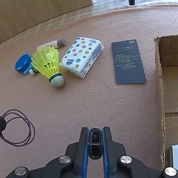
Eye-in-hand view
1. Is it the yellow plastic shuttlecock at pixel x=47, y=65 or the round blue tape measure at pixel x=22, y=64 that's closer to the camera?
The yellow plastic shuttlecock.
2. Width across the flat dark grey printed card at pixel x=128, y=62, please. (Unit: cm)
Roughly 5 centimeters.
